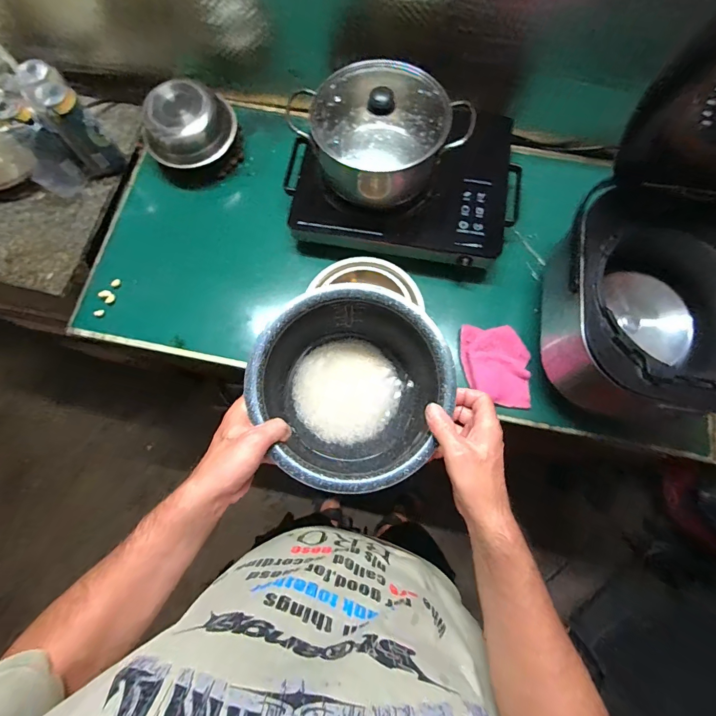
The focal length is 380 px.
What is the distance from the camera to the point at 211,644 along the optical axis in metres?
0.26

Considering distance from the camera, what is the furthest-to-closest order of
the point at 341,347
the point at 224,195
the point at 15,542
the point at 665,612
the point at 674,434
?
the point at 15,542 → the point at 665,612 → the point at 224,195 → the point at 674,434 → the point at 341,347

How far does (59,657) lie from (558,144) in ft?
3.48

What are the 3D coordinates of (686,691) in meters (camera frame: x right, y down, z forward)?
(0.914, 0.929, 1.058)

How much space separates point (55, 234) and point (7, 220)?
0.315 feet

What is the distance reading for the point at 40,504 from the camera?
1.56 meters

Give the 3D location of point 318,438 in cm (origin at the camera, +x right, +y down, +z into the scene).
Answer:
(-5.4, 10.9, 51.5)

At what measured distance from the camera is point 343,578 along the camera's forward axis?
36.5 centimetres

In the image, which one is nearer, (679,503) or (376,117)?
(376,117)

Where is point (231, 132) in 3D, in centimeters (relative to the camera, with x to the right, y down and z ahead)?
(-25.6, -45.6, 76.9)

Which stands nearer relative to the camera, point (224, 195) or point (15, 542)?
point (224, 195)

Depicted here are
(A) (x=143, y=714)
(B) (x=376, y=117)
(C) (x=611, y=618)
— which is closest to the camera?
(A) (x=143, y=714)

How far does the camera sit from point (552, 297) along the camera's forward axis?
629 mm

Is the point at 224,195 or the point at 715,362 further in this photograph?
the point at 224,195

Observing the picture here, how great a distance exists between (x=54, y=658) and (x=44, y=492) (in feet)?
5.52

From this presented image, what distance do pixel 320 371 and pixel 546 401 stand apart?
420 millimetres

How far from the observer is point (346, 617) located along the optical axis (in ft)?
1.04

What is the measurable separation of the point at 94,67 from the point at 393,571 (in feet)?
4.13

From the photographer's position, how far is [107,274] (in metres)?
0.74

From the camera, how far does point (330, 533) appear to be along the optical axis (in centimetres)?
46.9

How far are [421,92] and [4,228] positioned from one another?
2.903 feet

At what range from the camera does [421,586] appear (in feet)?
1.44

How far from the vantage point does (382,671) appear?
0.25m
